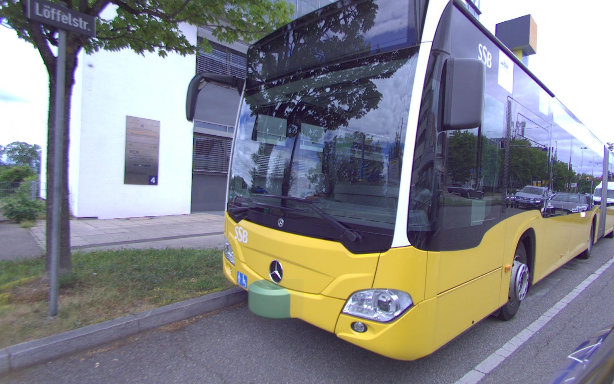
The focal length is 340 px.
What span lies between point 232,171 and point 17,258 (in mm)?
3289

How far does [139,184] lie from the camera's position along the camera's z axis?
10.5 m

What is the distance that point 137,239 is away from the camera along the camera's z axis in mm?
6976

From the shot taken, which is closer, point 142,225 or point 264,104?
point 264,104

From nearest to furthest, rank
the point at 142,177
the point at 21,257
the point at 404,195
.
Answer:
the point at 404,195 → the point at 21,257 → the point at 142,177

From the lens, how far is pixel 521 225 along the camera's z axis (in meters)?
3.75

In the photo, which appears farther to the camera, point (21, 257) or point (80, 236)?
point (80, 236)

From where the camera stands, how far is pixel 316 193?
3.38m

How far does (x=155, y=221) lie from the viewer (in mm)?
9204

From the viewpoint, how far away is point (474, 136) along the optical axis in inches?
116

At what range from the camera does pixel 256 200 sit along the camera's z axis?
342 cm

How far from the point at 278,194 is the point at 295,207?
305mm

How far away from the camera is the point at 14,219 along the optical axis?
8886 millimetres

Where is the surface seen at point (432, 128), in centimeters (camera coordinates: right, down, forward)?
(87, -42, 234)

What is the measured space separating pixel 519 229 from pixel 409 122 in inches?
91.6

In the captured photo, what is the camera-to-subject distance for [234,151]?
3.90 metres

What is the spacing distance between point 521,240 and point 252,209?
11.8 feet

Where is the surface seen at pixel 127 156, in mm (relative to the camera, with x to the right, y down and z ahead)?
(-5455, -1035, 10258)

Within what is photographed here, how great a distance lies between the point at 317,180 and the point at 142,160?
25.2 ft

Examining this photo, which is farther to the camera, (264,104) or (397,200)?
(264,104)

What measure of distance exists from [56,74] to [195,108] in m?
1.72

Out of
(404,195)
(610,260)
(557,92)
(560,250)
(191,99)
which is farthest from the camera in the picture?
(610,260)

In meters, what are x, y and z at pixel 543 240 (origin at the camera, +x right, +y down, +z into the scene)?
(3.13, 0.62, 4.48)
